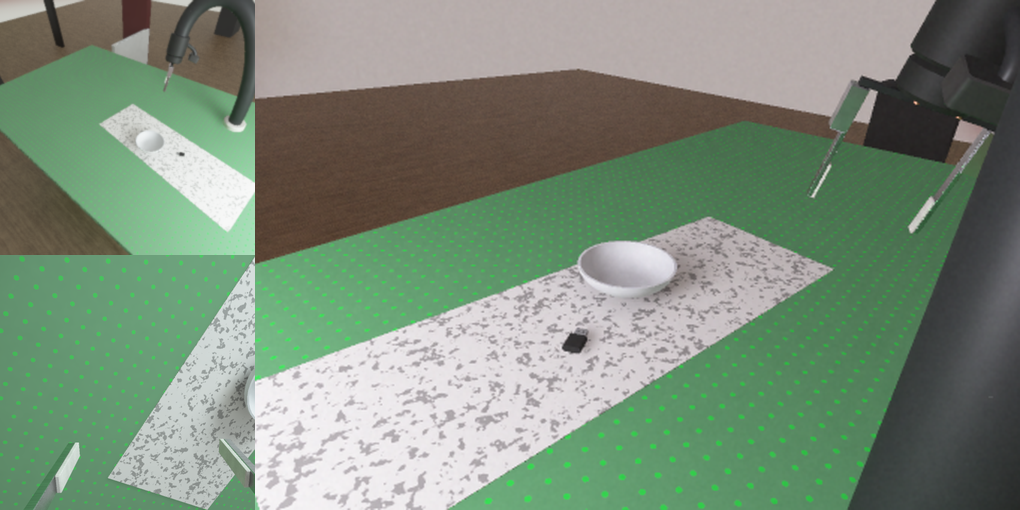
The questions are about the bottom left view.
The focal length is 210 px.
Subtracting the depth of the spot at (19, 379) from that of the spot at (170, 393) gives 4.1 cm.
The spot at (70, 481) sits 30.3 cm from the camera.
Measured from the camera, the spot at (187, 408) is 29.9 cm away.
The depth of the spot at (206, 337) is 26.8 cm.
The distance between the lens and the spot at (53, 427) is 27.2 cm.
